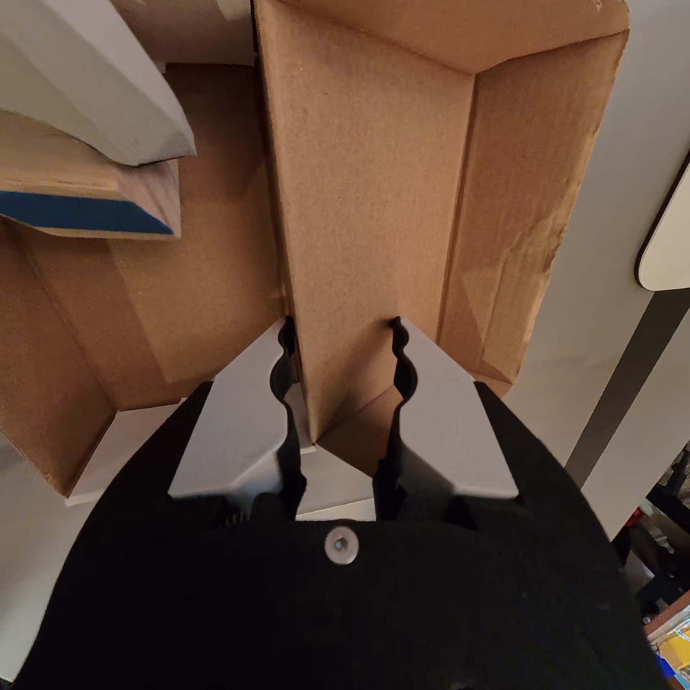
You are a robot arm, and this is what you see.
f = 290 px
From where the camera stands, is the spot at x=219, y=499 or the spot at x=452, y=195 closer? The spot at x=219, y=499.
More than 6 centimetres between the camera and the spot at x=443, y=435? Return a boolean. True
The spot at x=684, y=21 vs the spot at x=601, y=18: how much deeper into the scene is the first? Roughly is fine. Spell it out. Four centimetres.
Estimate how far from the lens the spot at x=354, y=84 is. Roughly is fine. Spell it out. Nine centimetres.
